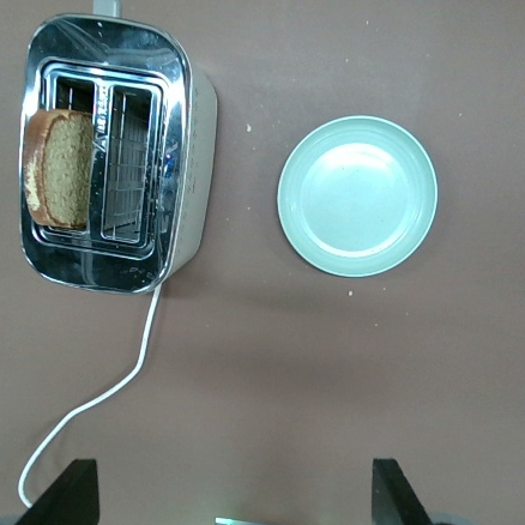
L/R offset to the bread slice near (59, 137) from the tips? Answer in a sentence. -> The side-to-side move that centers the gripper on the bread slice near (59, 137) is 17.0 centimetres to the left.
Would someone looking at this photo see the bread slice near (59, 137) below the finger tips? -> No.
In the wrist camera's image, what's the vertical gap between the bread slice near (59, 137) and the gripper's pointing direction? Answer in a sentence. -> In the eye-in-hand camera, the up/down gap between the gripper's aim and the bread slice near (59, 137) is 17.6 centimetres up.
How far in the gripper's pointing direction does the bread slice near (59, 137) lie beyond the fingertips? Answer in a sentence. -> Looking down the gripper's axis, the fingertips are behind the bread slice near (59, 137) by 25.3 centimetres.
